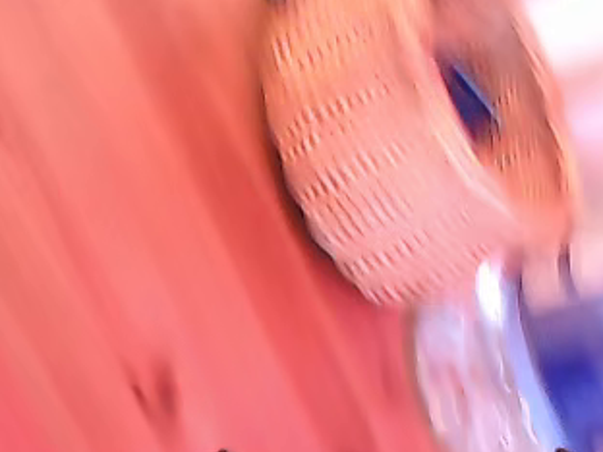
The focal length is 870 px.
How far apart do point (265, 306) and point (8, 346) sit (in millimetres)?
151

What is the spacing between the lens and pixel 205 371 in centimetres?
41.7

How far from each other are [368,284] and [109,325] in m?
0.181

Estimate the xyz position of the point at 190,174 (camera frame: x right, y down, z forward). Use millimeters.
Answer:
(-57, -26, 460)

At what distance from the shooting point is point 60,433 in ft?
1.145

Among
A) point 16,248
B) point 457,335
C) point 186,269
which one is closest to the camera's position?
point 16,248

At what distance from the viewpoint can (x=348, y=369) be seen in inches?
19.68

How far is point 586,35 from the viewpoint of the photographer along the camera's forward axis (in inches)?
22.27

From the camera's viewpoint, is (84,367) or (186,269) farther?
(186,269)

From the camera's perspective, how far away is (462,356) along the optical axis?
0.520m

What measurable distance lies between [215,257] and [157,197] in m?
0.042

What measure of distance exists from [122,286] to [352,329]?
164mm

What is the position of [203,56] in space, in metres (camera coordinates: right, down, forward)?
(-0.054, -0.094, 0.504)

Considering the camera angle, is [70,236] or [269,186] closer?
[70,236]

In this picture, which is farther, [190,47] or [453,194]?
[190,47]

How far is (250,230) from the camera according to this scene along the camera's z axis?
47.9 centimetres

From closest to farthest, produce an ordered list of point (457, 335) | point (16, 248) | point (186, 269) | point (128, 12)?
point (16, 248)
point (186, 269)
point (128, 12)
point (457, 335)

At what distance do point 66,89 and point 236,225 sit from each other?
0.109m

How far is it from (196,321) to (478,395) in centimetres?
19.0

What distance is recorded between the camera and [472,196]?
1.458ft

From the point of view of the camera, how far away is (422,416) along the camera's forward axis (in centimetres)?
53.9

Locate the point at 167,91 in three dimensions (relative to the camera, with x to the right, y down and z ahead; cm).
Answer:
(-6.9, -6.9, 47.1)

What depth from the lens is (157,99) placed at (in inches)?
18.18
